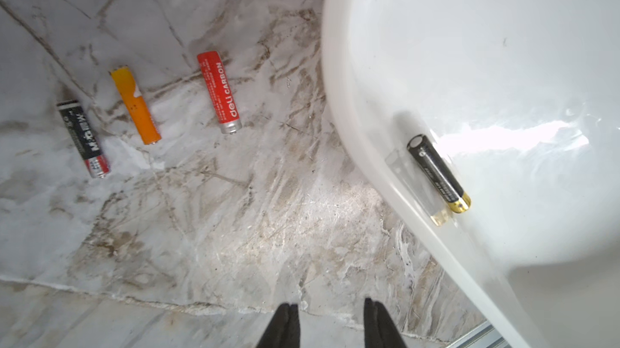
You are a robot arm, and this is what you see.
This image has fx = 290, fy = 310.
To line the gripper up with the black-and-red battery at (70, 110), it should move 14.6 cm left and 3.6 cm up.
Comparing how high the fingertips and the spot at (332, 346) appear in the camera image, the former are higher.
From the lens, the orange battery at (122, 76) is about 16.5 cm away.
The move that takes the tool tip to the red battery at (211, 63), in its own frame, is 7.5 cm left, 5.4 cm up and 11.8 cm forward.
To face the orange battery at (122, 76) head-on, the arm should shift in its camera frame up.
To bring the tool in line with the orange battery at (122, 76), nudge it left.
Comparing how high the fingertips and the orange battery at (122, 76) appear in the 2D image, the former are lower.
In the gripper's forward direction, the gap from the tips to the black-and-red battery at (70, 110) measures 9.1 cm.
